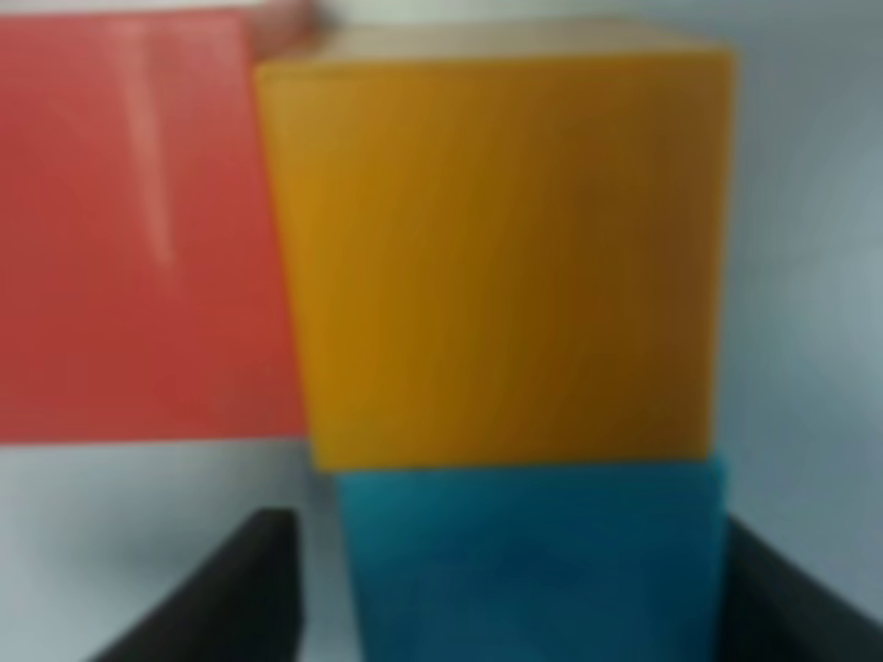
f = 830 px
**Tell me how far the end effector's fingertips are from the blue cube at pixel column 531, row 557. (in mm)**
Approximately 24 mm

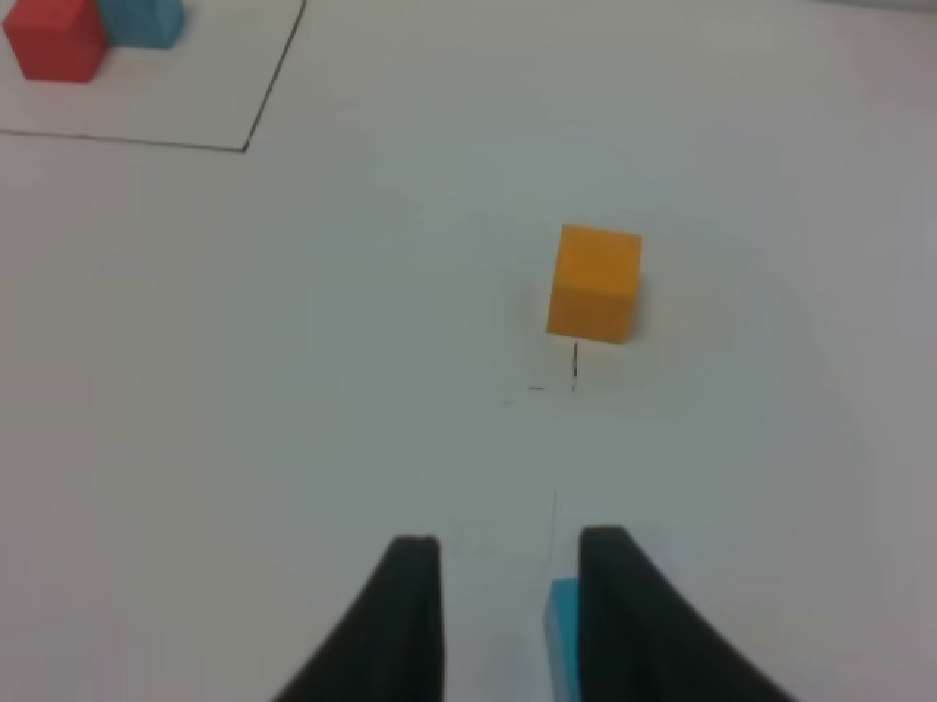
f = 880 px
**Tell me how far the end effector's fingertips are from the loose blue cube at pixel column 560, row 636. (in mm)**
Approximately 225 mm

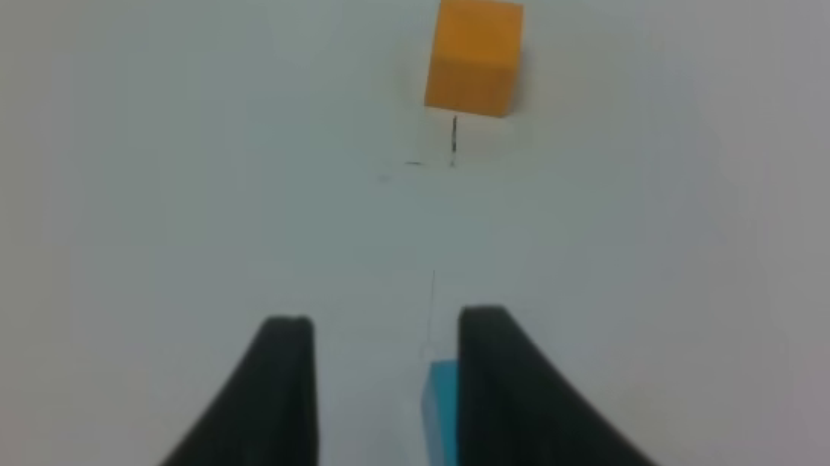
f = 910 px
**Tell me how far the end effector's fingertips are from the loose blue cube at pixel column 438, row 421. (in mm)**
Approximately 227 mm

